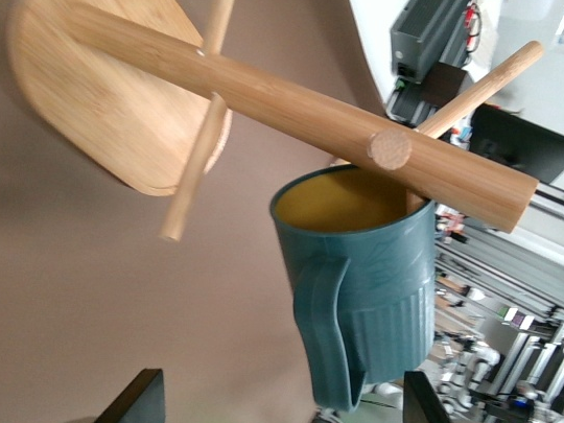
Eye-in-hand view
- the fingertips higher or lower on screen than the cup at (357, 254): Lower.
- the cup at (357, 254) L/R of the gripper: Right.
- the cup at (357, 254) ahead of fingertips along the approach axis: 1.1 cm.
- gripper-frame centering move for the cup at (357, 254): Right 3.0 cm, up 4.9 cm.
